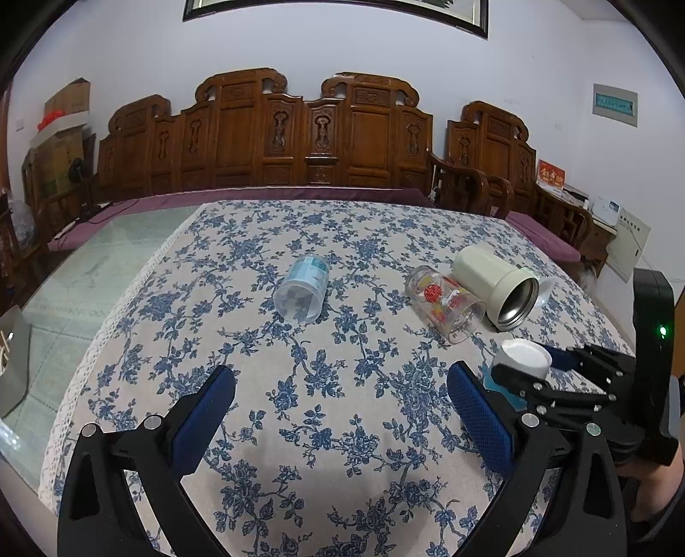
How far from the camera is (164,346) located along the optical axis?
0.264m

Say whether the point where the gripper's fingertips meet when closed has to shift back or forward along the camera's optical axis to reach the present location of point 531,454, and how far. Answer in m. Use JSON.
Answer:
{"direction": "back", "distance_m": 0.083}

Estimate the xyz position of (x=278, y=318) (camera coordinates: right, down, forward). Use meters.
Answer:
(-0.081, 0.035, 0.327)

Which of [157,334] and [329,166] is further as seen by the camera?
[329,166]

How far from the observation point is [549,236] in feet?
3.376

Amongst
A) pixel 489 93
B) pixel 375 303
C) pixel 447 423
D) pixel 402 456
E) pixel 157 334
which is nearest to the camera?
pixel 402 456

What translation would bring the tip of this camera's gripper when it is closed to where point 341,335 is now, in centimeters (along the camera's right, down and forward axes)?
(0.0, 1.8, 18.2)

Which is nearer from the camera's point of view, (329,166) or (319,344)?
(319,344)

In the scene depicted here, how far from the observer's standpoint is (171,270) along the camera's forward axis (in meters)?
0.394

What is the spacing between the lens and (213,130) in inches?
43.44

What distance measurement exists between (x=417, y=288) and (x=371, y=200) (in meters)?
0.873

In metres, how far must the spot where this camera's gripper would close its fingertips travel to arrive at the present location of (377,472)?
0.133

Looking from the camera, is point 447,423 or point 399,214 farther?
point 399,214

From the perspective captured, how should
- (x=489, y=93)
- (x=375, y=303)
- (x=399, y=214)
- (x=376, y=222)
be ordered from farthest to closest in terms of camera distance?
(x=489, y=93), (x=399, y=214), (x=376, y=222), (x=375, y=303)

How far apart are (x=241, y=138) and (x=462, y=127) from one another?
1238 millimetres

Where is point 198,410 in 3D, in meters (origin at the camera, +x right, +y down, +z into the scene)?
(-0.051, 0.042, 0.076)

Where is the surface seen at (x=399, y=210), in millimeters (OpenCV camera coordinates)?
(160, -226, 702)

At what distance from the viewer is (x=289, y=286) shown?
0.987 ft

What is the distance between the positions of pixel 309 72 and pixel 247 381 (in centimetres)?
147.5

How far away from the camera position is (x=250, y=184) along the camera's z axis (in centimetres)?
124.5

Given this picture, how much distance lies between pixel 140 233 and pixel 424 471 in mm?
740

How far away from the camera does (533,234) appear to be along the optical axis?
972mm

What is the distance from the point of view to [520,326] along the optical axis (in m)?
0.345

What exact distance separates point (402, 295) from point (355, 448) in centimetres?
24.0

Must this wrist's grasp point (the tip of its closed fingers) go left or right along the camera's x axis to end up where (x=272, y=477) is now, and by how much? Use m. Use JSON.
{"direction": "left", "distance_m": 0.058}

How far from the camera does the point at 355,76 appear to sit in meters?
1.040

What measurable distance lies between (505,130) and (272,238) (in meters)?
1.613
